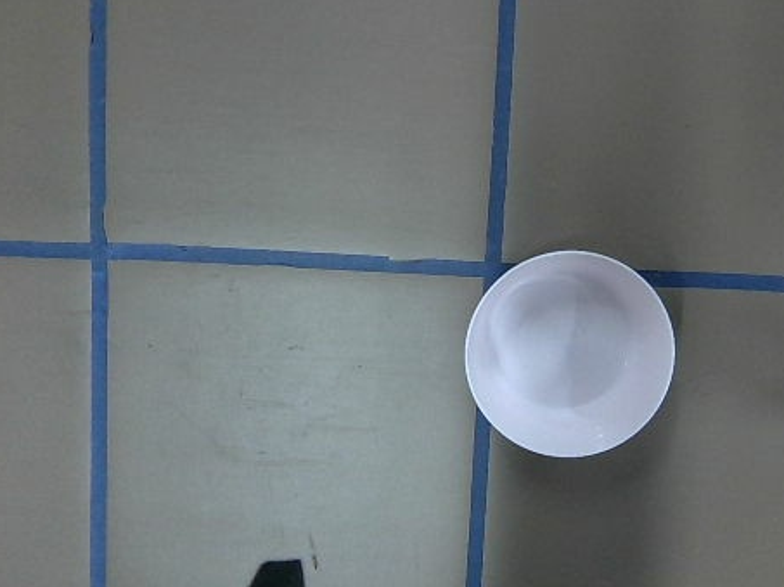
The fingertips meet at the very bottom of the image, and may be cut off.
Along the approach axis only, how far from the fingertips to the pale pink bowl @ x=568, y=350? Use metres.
0.338

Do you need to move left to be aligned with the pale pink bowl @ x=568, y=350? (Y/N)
N.

